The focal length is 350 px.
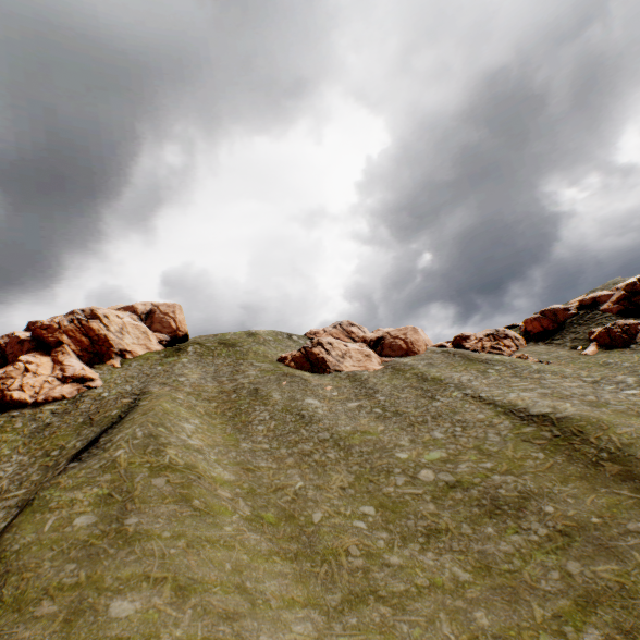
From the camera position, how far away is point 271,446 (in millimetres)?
32292

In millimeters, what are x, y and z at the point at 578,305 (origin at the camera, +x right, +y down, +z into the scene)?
(45605, -2306, 61116)

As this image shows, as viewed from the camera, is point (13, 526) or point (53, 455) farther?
point (53, 455)

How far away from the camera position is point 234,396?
45.0 meters

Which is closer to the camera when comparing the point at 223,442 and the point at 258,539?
the point at 258,539

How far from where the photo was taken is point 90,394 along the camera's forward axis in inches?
1940

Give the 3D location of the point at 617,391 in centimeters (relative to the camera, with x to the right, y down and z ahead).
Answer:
(3026, 741, 3490)

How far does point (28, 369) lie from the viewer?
51345 mm

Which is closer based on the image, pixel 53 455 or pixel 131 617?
pixel 131 617

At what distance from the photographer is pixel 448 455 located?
92.0ft

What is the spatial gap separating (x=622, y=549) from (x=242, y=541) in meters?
19.8

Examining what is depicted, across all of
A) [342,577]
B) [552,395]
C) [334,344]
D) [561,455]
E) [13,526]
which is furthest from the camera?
[334,344]

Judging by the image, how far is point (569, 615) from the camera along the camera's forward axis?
14.6 m

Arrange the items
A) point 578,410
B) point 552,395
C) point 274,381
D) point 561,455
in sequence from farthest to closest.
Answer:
point 274,381
point 552,395
point 578,410
point 561,455

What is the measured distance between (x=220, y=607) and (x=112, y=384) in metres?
45.4

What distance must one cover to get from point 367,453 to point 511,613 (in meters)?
15.4

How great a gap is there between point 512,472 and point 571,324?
46015mm

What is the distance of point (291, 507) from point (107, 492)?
11.9 m

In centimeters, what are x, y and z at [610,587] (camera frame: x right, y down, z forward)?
(1318, 1221, 1531)

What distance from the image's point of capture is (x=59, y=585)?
15375mm

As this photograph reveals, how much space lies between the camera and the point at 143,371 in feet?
182

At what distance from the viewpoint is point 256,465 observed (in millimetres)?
28851

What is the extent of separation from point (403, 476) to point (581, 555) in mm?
11449
